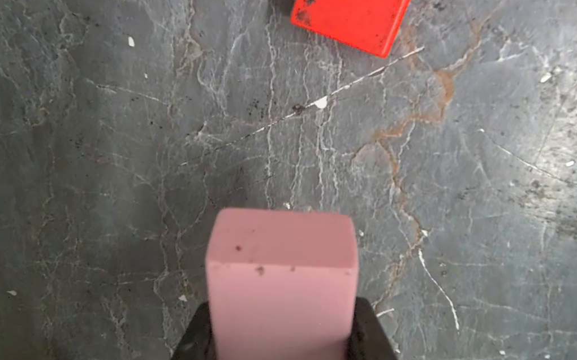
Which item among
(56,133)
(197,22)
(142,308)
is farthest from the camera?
(142,308)

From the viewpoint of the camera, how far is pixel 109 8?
122 millimetres

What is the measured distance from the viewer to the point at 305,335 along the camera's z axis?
0.085 metres

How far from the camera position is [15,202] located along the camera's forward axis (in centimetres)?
15.7

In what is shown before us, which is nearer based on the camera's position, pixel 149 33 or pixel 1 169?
pixel 149 33

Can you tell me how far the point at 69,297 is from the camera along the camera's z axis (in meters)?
0.170

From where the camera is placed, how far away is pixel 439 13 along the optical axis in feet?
0.358

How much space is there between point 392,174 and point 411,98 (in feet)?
0.082

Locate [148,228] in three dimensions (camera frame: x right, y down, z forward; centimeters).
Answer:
(-5.5, 1.6, 15.1)

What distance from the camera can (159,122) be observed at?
13.5cm

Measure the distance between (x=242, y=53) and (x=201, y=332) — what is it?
0.255 ft

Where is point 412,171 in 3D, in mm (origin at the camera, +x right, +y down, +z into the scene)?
(41, -4, 128)

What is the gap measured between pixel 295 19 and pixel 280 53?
0.019 m

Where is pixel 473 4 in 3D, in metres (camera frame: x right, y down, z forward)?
(0.055, -0.049, 0.107)

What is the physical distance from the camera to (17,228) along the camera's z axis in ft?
0.529

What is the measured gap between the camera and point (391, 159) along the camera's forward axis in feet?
0.419

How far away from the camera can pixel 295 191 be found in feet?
0.450

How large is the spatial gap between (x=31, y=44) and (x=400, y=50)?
0.131 metres

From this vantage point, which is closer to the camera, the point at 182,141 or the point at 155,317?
the point at 182,141

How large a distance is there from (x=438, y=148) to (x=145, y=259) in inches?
4.64

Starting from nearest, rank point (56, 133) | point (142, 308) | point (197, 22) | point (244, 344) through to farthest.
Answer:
point (244, 344)
point (197, 22)
point (56, 133)
point (142, 308)

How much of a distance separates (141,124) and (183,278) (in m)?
0.060
